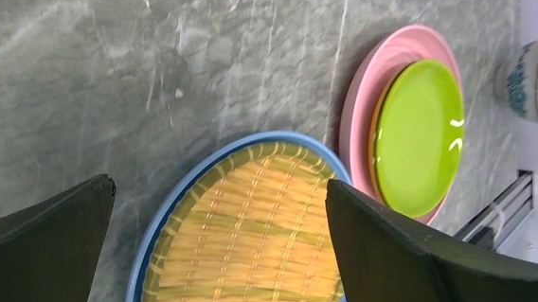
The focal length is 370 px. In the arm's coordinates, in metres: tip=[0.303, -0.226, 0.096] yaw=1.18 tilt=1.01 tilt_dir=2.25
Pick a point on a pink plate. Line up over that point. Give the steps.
Pink plate: at (415, 44)
Where the gripper would land: (137, 166)
Offset right in the image ~ 0.262 m
Offset up in the image ~ 0.102 m
Image right, in the arm's axes = (cos(yaw), sin(yaw)) = (cos(1.18), sin(1.18)) = (0.381, 0.925)
Image up, in the arm's axes = (-sin(yaw), cos(yaw)) = (-0.925, 0.381)
Move = offset right * image right + offset up * image up = 0.262 * (0.381, 0.925) + 0.102 * (-0.925, 0.381) = (0.005, 0.281) m
Target = tip + move = (0.303, -0.226) + (0.005, 0.281) = (0.308, 0.055) m
Distance to move = sqrt(0.005**2 + 0.281**2) = 0.281 m
Lined up before moving (within 0.02 m)? 0.281 >= 0.02, so no
